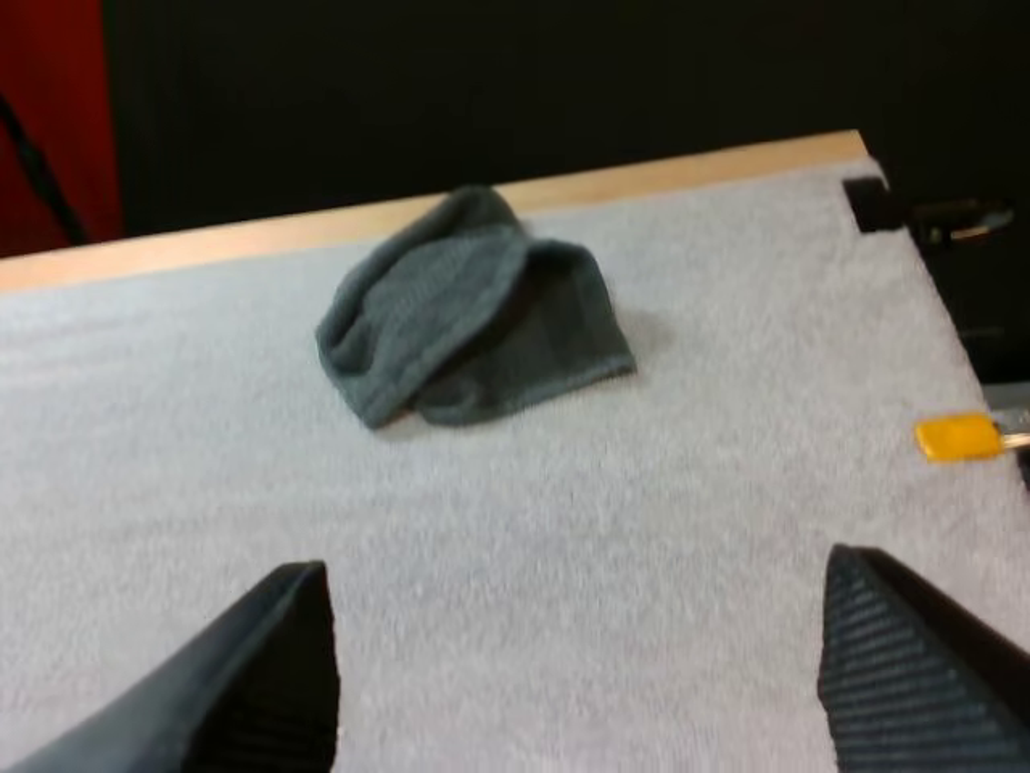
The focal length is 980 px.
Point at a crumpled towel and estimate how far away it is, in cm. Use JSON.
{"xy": [465, 306], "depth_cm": 55.9}
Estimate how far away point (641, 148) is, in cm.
108.3
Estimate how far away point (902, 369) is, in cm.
51.9
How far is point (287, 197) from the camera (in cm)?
123.8
